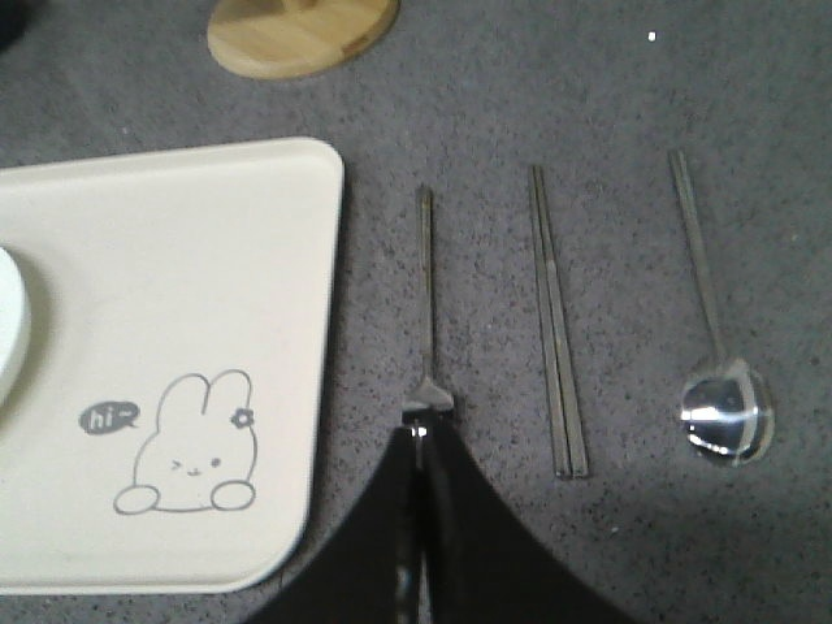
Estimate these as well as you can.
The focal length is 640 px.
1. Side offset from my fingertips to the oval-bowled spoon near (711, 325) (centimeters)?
Right: 13.7 cm
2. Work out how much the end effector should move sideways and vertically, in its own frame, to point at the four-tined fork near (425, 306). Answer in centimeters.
Right: 0.3 cm, down: 5.0 cm
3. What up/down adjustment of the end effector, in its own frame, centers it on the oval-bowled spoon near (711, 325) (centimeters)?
Down: 4.8 cm
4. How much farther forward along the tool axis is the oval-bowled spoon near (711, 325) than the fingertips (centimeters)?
18.3 cm
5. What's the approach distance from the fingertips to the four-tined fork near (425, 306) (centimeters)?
21.2 cm
